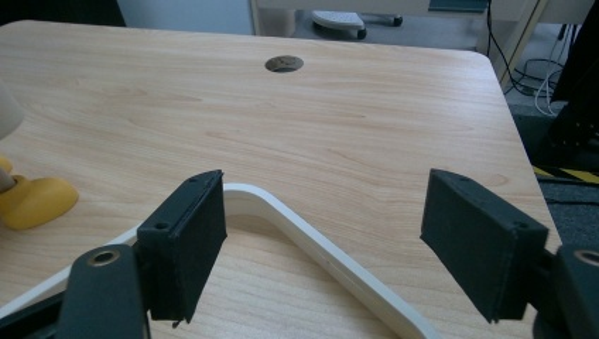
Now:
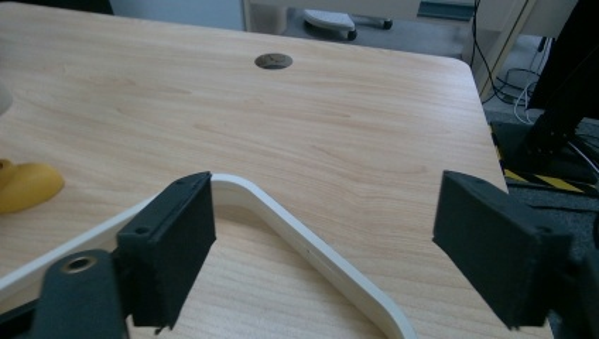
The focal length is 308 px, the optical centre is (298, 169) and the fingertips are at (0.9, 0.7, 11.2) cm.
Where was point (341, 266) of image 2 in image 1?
[362, 277]
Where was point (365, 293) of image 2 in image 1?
[389, 306]
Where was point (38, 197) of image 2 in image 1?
[53, 211]
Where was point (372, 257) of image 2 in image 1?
[396, 267]
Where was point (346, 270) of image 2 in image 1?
[368, 281]
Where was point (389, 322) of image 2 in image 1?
[418, 337]
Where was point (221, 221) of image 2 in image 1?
[235, 231]
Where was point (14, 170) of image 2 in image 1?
[29, 185]
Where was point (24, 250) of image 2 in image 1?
[41, 267]
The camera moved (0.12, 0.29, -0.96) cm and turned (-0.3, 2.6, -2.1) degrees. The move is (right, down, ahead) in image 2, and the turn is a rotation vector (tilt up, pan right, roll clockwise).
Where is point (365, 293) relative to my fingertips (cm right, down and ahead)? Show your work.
Same point in image 1: (389, 306)
Lens distortion: small, but the point shifts too little to triangulate reliably
Estimated depth ≈ 15.7 cm
Right of the camera = (x − centre x) × depth ÷ focal length = (365 − 298) × 15.7 ÷ 308 = 3.4 cm
Down from the camera = (y − centre y) × depth ÷ focal length = (293 − 169) × 15.7 ÷ 308 = 6.3 cm
Offset = (right, down, depth) − fingertips = (3.4, 6.3, 15.7) − (0.9, 0.7, 11.2) = (2.5, 5.6, 4.5) cm
Between the fingers? no
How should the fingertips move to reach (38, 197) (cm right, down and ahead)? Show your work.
Same point in image 1: (53, 211)
Lens distortion: small
Corrected for the turn = (53, 211) rotated by (0.3, -2.6, 2.1) degrees = (28, 201)
Parallax in x = 28 − 38 = -10 px
Pixels from centre = 28 − 298 = -270 px
Depth = (focal length × move right − pixels from centre × move ahead) ÷ parallax = (308 × 0.12 − (-270) × (-0.96)) ÷ (-10) = (36.96 − 259.2) ÷ (-10) = -222.24 ÷ (-10) = 22.2 cm
Right of the camera ≈ -18.9 cm
Down from the camera ≈ 2.0 cm
Offset = (right, down, depth) − fingertips = (-18.9, 2.0, 22.2) − (0.9, 0.7, 11.2) = (-19.8, 1.3, 11.0) cm
Between the fingers? no
